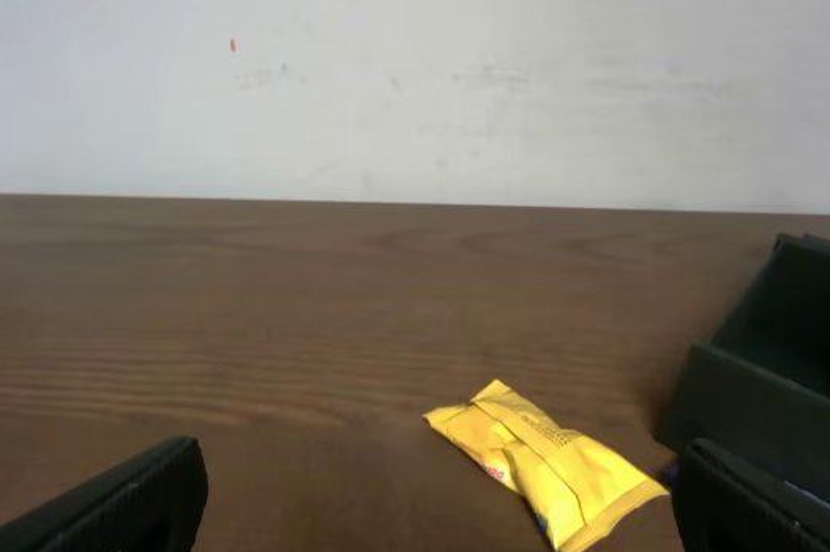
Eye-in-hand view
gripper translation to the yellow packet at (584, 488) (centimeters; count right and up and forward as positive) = [7.5, -13.0, 11.3]
